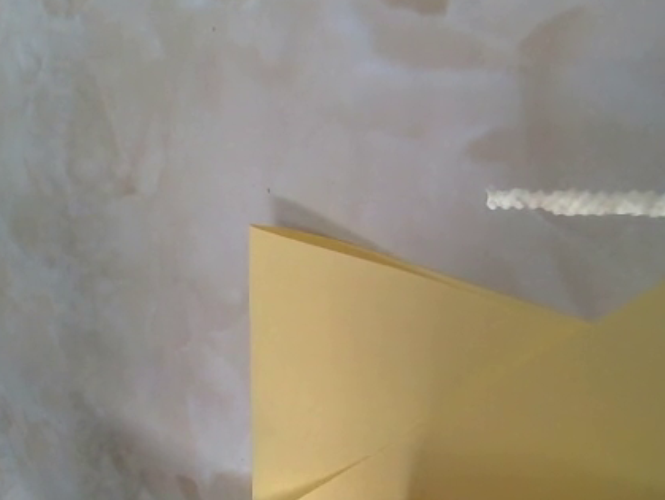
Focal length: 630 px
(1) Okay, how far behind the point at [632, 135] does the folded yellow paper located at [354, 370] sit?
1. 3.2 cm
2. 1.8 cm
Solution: 1
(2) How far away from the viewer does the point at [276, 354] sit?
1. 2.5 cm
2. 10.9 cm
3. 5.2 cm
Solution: 2
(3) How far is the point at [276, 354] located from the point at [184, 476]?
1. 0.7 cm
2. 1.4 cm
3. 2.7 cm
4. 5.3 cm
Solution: 4
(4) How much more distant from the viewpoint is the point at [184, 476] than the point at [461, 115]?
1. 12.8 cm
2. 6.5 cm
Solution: 2
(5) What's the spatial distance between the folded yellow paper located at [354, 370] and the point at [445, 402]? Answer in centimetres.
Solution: 1.7 cm.
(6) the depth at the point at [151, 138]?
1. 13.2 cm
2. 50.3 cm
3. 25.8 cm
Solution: 1
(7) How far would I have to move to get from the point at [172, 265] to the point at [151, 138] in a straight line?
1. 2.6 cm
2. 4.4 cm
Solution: 1
